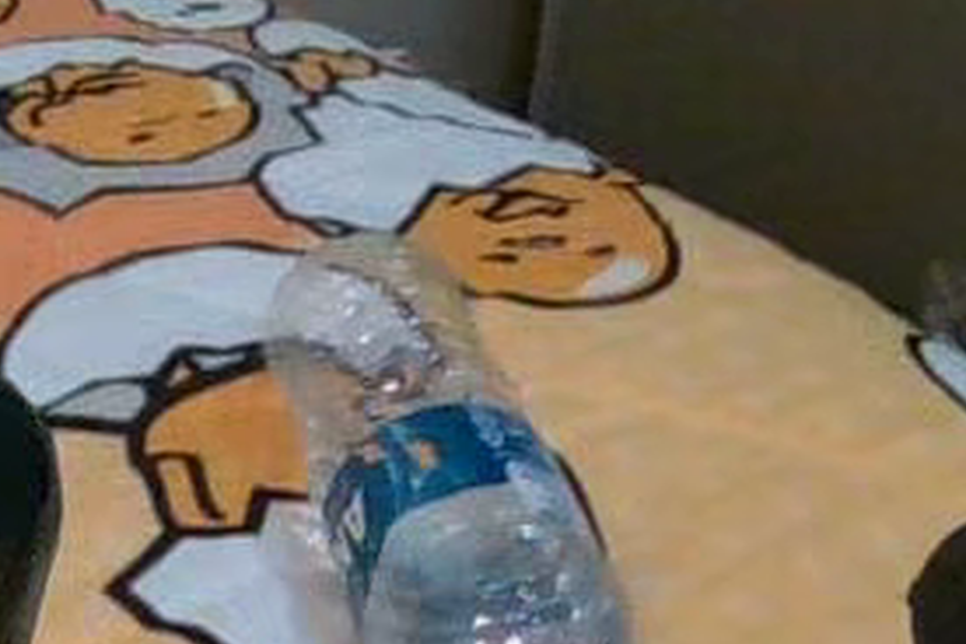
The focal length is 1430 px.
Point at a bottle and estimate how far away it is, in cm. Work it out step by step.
Position in the image: (456, 554)
Edges: (347, 597), (591, 522)
Span in pixels = √((591 − 347)² + (597 − 522)²) = 255 px
True span ≈ 6.1 cm
Depth = focal length × true span / span in pixels = 1430 × 6.1 / 255 = 34.2 cm
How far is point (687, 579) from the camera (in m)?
0.380
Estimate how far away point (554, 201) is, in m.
0.596
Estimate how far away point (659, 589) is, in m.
0.375
